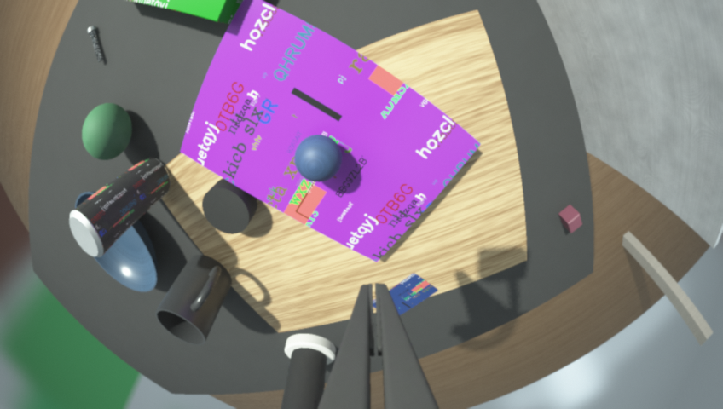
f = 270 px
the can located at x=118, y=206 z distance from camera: 185 mm
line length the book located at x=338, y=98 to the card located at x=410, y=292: 267 mm
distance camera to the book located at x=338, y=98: 214 mm
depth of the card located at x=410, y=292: 353 mm
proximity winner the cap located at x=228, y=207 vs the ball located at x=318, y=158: the ball
